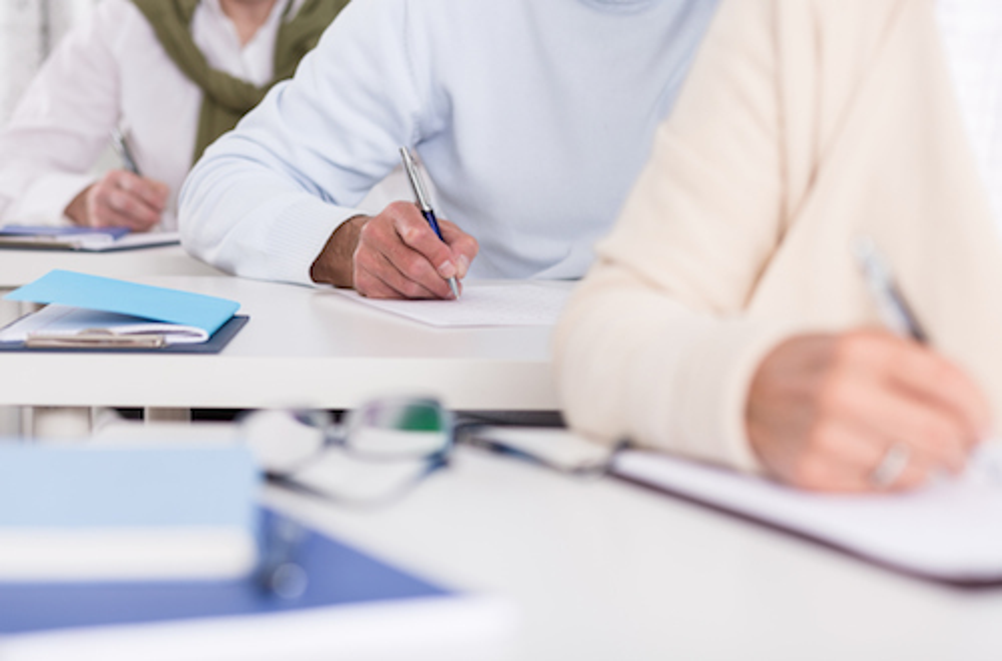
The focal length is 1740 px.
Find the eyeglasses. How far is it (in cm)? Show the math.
Pixel: (355, 439)
Edges: (249, 445), (451, 437)
Apparent size = √((451 - 249)² + (445 - 437)²) = 202 px
Real size ≈ 10.6 cm
Distance from the camera = focal length · real size / apparent size = 1740 · 10.6 / 202 = 91.3 cm
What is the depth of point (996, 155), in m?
1.159
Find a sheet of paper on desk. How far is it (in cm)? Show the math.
Pixel: (481, 305)
Edges: (337, 291), (566, 303)
Apparent size = √((566 - 337)² + (303 - 291)²) = 229 px
Real size ≈ 19.0 cm
Distance from the camera = focal length · real size / apparent size = 1740 · 19.0 / 229 = 144.4 cm
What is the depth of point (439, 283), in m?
1.482
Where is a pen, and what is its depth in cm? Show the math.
Pixel: (423, 203)
Edges: (403, 147), (457, 297)
Apparent size = √((457 - 403)² + (297 - 147)²) = 159 px
Real size ≈ 14.1 cm
Distance from the camera = focal length · real size / apparent size = 1740 · 14.1 / 159 = 154.3 cm
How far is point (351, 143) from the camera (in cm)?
181.0
